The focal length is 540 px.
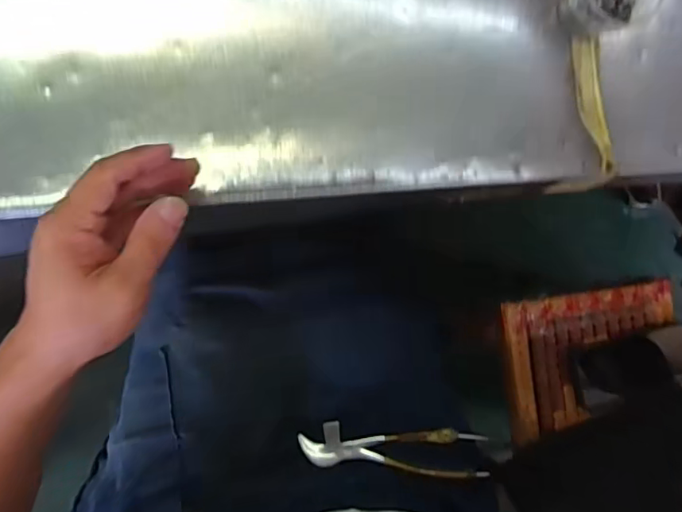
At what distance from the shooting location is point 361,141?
1.336 ft

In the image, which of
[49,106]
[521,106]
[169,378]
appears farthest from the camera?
[169,378]

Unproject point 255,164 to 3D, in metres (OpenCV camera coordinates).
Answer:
(-0.064, -0.068, 0.398)

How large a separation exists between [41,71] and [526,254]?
1.086 meters

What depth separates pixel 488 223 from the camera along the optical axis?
49.53 inches

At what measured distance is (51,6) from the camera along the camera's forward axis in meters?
0.372

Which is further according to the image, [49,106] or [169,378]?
[169,378]

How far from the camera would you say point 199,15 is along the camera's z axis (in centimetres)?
39.0

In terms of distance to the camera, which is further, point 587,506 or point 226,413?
point 587,506

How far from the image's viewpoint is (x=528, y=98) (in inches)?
16.57

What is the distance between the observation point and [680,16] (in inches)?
17.03

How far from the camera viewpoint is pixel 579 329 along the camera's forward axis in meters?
0.690

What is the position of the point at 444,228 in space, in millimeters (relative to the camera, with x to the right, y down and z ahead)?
(251, -66, 1294)

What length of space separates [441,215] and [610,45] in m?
0.817

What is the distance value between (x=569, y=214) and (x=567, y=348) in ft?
2.051

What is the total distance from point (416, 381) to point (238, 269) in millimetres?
249

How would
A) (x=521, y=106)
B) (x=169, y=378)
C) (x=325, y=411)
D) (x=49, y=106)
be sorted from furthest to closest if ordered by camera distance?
(x=325, y=411) → (x=169, y=378) → (x=521, y=106) → (x=49, y=106)

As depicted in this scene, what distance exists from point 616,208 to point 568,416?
69.0 cm

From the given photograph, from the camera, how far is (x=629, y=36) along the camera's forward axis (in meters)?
0.460

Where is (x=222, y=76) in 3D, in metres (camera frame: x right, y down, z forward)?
(-0.088, -0.132, 0.395)

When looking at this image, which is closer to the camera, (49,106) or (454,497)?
(49,106)

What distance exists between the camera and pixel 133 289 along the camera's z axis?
0.302 metres

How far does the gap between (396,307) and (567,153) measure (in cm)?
29.0
